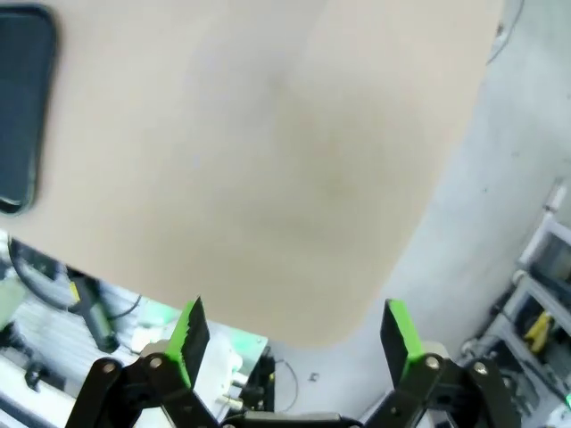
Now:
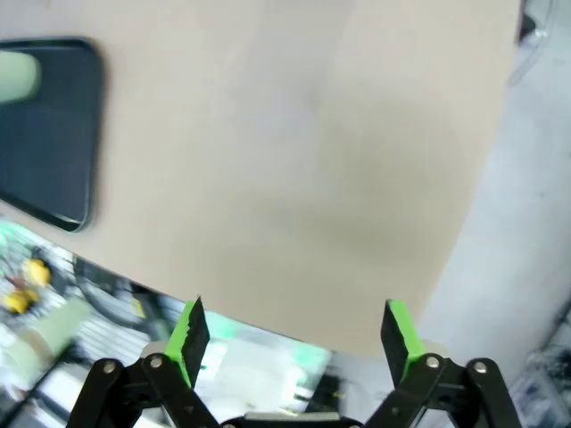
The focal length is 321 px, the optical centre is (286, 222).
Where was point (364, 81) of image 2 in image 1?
[333, 74]
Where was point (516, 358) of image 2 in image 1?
[452, 345]
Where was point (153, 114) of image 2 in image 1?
[104, 90]
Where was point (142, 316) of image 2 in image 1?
[78, 298]
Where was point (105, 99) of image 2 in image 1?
[55, 70]
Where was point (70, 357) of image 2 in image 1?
[8, 342]
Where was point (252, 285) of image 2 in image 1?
[199, 276]
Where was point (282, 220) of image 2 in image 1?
[234, 211]
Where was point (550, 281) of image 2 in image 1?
[487, 275]
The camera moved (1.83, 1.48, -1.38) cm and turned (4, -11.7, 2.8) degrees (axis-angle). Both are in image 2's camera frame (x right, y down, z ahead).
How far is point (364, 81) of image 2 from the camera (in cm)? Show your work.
Same point in image 1: (333, 74)
Lens distortion: too large to triangulate
Depth ≈ 28.3 cm
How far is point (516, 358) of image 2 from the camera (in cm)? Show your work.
Same point in image 1: (452, 345)
Lens distortion: too large to triangulate
Depth ≈ 120.1 cm
